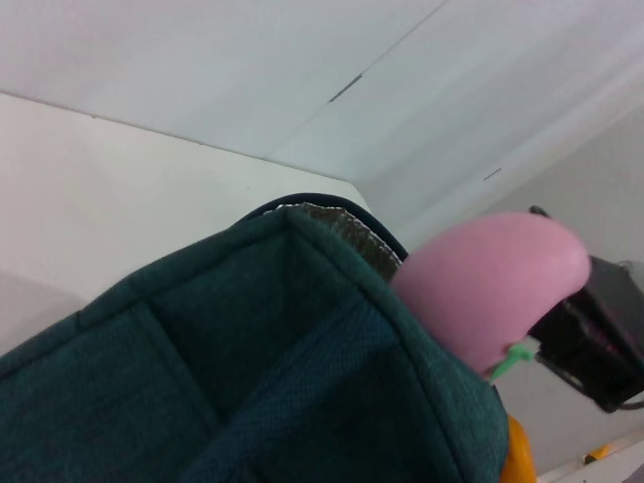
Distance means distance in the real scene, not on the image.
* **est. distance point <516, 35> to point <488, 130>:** 281 mm
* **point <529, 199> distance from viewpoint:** 1505 mm
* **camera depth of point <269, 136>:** 660 mm
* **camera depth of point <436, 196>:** 1190 mm
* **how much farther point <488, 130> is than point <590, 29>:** 181 mm
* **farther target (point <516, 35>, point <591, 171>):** Point <591, 171>
